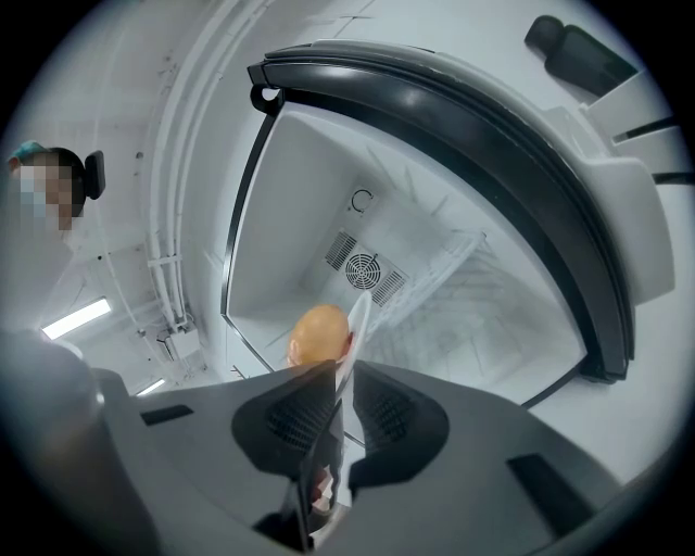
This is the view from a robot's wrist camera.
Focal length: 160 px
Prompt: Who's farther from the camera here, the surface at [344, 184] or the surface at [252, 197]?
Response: surface at [344, 184]

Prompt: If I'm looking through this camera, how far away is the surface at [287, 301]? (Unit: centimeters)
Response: 41.3

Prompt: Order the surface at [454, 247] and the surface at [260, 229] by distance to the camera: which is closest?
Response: surface at [454, 247]

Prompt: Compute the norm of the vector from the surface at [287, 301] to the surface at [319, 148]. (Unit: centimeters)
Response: 34.7

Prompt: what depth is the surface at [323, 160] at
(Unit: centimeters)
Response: 21.2

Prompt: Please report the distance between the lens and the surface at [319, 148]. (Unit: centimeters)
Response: 18.9

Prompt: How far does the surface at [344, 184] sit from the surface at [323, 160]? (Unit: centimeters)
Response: 9.1

